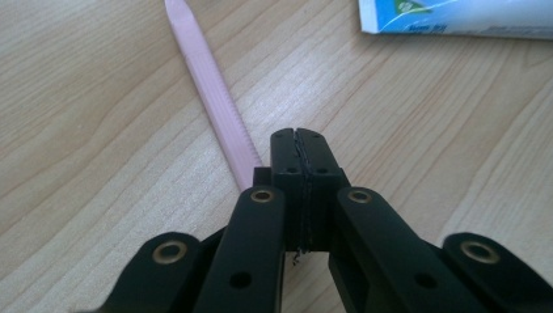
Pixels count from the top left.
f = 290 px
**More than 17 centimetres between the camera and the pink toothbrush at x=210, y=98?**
no

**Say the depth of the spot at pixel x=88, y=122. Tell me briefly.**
Roughly 12.0 centimetres.

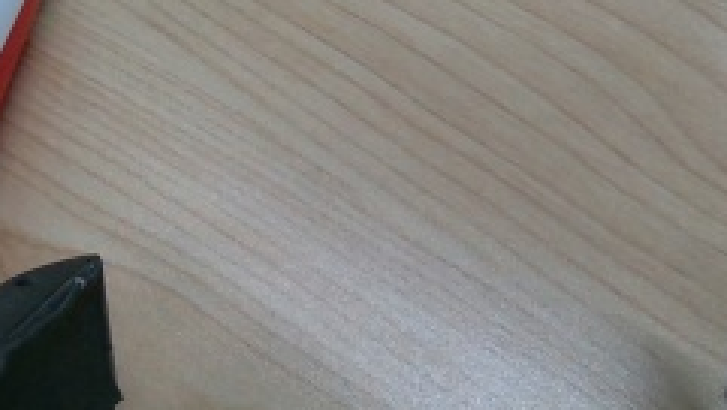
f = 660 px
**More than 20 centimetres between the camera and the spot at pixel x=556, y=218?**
no

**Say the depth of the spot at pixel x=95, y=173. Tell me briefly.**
Roughly 13.2 centimetres.

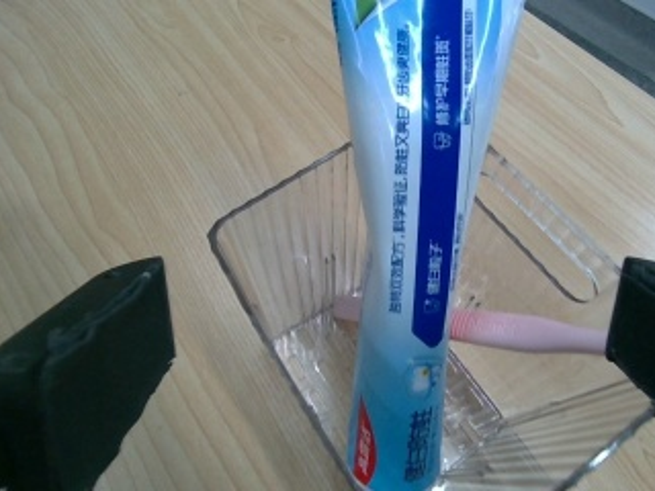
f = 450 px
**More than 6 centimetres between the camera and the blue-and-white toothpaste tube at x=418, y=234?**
yes

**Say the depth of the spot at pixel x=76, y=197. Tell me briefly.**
Roughly 27.2 centimetres.

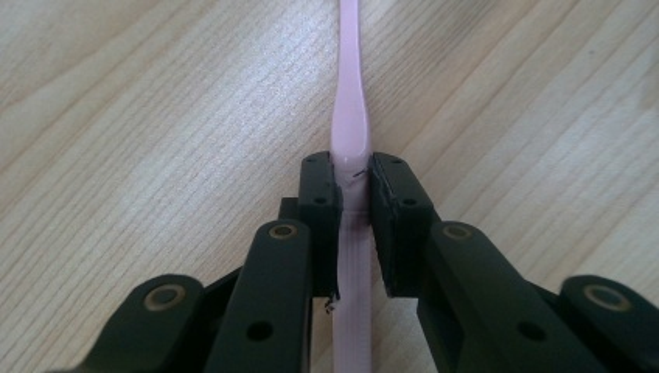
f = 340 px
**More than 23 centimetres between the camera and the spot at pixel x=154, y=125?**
no

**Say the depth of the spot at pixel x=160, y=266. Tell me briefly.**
Roughly 11.6 centimetres.

